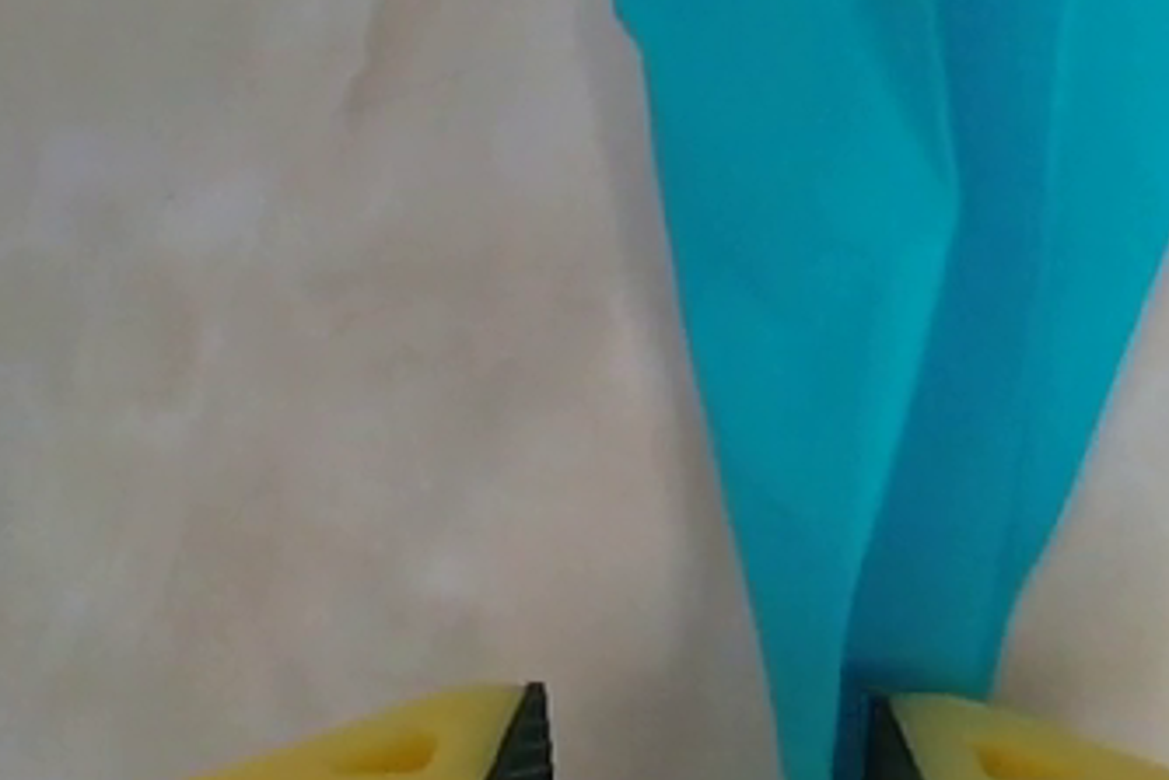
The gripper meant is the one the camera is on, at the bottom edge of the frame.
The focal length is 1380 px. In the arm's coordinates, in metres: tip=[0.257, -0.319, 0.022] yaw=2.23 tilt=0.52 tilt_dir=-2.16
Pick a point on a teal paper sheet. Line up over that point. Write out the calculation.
Teal paper sheet: at (943, 54)
Going straight down, the gripper lands at: (734, 715)
Gap right in the image ≈ 0.016 m
Gap up in the image ≈ 0.050 m
Image right, in the arm's axes = (cos(yaw), sin(yaw)) = (cos(2.23), sin(2.23)) = (-0.612, 0.790)
Image up, in the arm's axes = (-sin(yaw), cos(yaw)) = (-0.790, -0.612)
Move = gap right · image right + gap up · image up = 0.016 · (-0.612, 0.790) + 0.050 · (-0.790, -0.612) = (-0.049, -0.018) m
Goal = tip + move = (0.257, -0.319) + (-0.049, -0.018) = (0.208, -0.337) m
Distance to move = √((-0.049)² + (-0.018)²) = 0.052 m
Lined up to begin with (within 0.02 m)? 0.052 ≥ 0.02, so no
